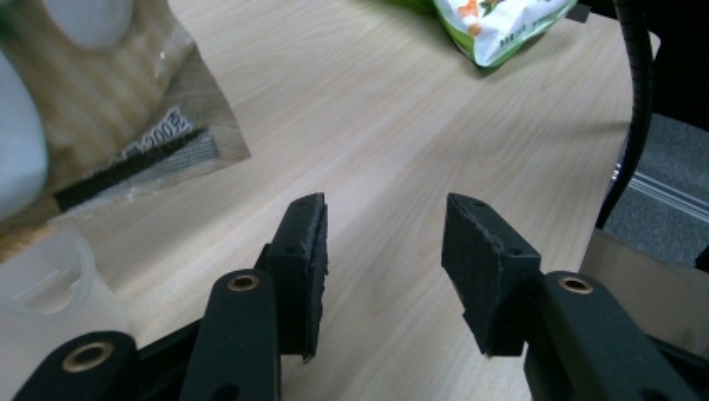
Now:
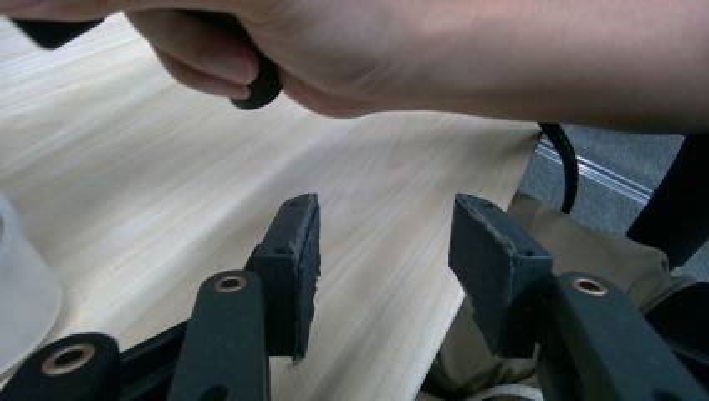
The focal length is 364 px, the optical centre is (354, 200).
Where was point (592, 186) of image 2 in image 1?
[641, 198]
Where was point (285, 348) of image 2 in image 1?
on the gripper
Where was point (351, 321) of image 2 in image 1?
[427, 381]
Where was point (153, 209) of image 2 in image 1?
[213, 249]
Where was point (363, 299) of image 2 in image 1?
[437, 356]
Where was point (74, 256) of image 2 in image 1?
[138, 301]
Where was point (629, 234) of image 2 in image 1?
[702, 263]
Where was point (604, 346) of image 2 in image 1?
on the gripper
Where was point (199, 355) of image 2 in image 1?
on the gripper
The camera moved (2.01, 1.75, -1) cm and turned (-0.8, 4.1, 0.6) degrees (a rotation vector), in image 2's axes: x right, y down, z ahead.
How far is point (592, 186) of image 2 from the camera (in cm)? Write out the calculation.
In image 1: (641, 198)
Lens distortion: small
Corrected for the turn = (641, 198) rotated by (0.8, -4.1, -0.6) degrees = (601, 190)
Shift in x = 601 - 592 = 9 px, too small to triangulate
Depth ≈ 120.3 cm
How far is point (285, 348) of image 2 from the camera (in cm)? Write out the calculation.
In image 1: it moves with the camera, so can't triangulate
Depth ≈ 7.6 cm
